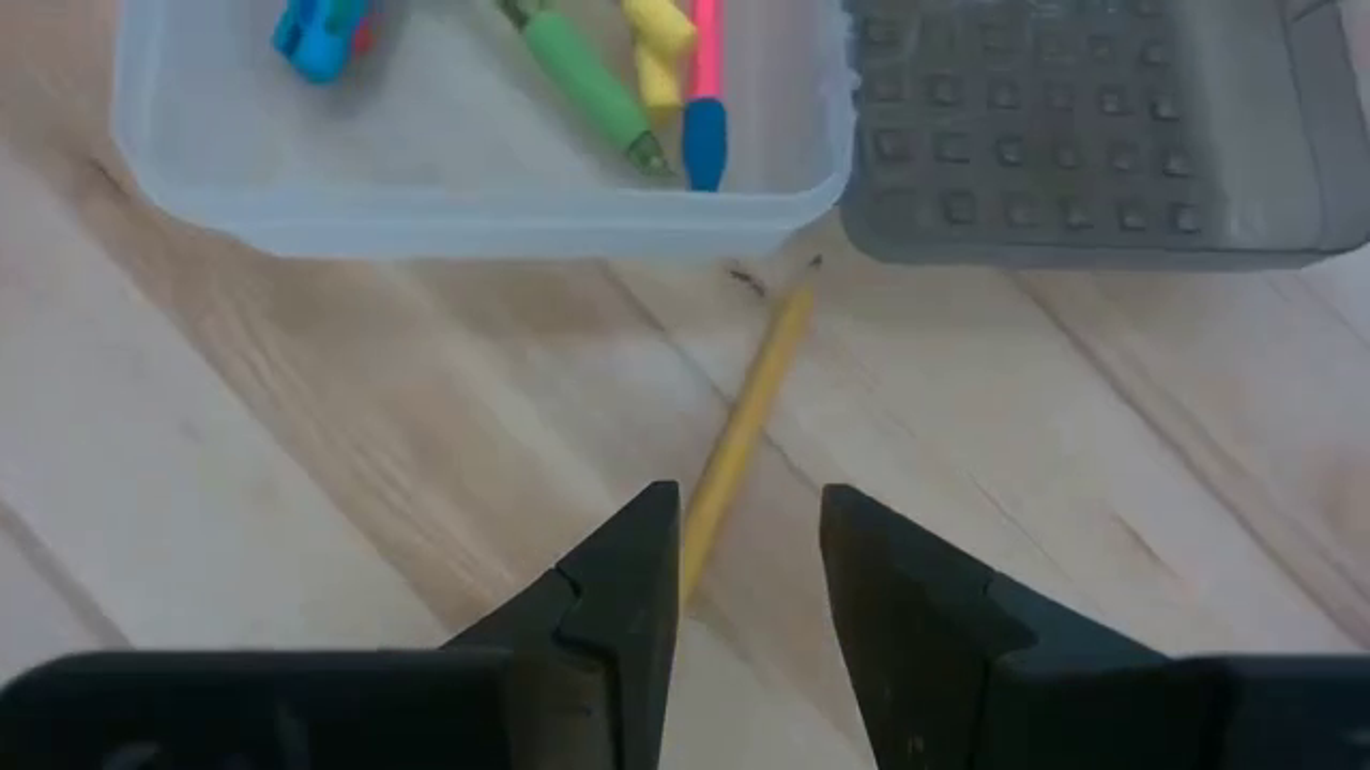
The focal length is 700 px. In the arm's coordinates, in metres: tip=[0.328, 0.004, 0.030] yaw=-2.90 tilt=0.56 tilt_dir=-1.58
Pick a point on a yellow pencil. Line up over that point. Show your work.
Yellow pencil: at (733, 448)
Going straight down, the gripper lands at: (702, 509)
Error right in the picture ≈ 0.007 m
Error up in the picture ≈ 0.014 m
Picture right, in the arm's axes = (cos(yaw), sin(yaw)) = (cos(-2.90), sin(-2.90)) = (-0.971, -0.239)
Picture up, in the arm's axes = (-sin(yaw), cos(yaw)) = (0.239, -0.971)
Move = error right × picture right + error up × picture up = 0.007 × (-0.971, -0.239) + 0.014 × (0.239, -0.971) = (-0.003, -0.015) m
Target = tip + move = (0.328, 0.004) + (-0.003, -0.015) = (0.325, -0.011) m
Length of the move = √((-0.003)² + (-0.015)²) = 0.015 m
Already lined up (within 0.02 m)? 0.015 < 0.02, so yes
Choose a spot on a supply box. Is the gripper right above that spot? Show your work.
Supply box: at (474, 204)
Going straight down, the gripper lands at: (702, 509)
Error right in the picture ≈ -0.047 m
Error up in the picture ≈ 0.054 m
Picture right, in the arm's axes = (cos(yaw), sin(yaw)) = (cos(-2.90), sin(-2.90)) = (-0.971, -0.239)
Picture up, in the arm's axes = (-sin(yaw), cos(yaw)) = (0.239, -0.971)
Move = error right × picture right + error up × picture up = -0.047 × (-0.971, -0.239) + 0.054 × (0.239, -0.971) = (0.059, -0.041) m
Target = tip + move = (0.328, 0.004) + (0.059, -0.041) = (0.387, -0.037) m
Length of the move = √(0.059² + (-0.041)²) = 0.072 m
Lined up (within 0.02 m)? 0.072 ≥ 0.02, so no
